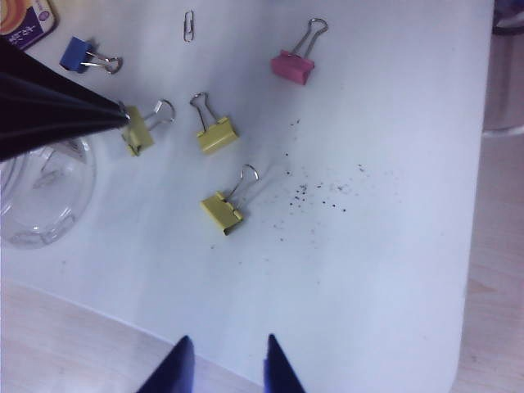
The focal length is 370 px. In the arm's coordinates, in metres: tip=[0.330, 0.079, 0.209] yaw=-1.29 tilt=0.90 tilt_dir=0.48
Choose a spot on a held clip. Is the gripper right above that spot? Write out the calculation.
Held clip: pixel (137, 130)
Where the gripper would land: (307, 331)
Offset right in the picture ≈ -0.089 m
Offset up in the picture ≈ 0.108 m
Picture right, in the arm's axes = (cos(yaw), sin(yaw)) = (cos(-1.29), sin(-1.29)) = (0.277, -0.961)
Picture up, in the arm's axes = (-sin(yaw), cos(yaw)) = (0.961, 0.277)
Move = offset right * picture right + offset up * picture up = -0.089 * (0.277, -0.961) + 0.108 * (0.961, 0.277) = (0.079, 0.115) m
Goal = tip + move = (0.330, 0.079) + (0.079, 0.115) = (0.409, 0.194) m
Distance to move = sqrt(0.079^2 + 0.115^2) = 0.140 m
Lined up (within 0.02 m)? 0.140 >= 0.02, so no
